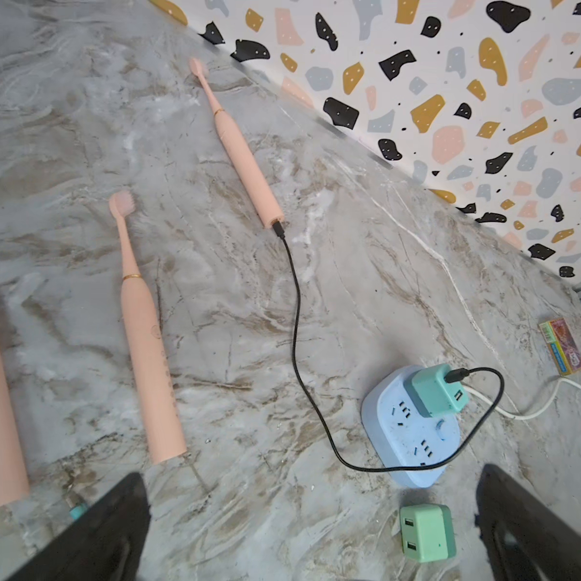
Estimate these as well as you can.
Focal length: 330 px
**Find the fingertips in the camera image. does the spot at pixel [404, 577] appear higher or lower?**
lower

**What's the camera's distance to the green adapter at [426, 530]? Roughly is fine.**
30 cm

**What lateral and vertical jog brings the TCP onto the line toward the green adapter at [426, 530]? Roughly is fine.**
right 11 cm, then down 23 cm

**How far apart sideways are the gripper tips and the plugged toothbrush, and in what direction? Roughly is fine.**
left 6 cm

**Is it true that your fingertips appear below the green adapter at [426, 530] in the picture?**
no

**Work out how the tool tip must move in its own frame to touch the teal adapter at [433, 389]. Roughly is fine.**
right 12 cm, then down 12 cm, then forward 18 cm

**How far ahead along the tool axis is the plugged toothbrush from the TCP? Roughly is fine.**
32 cm

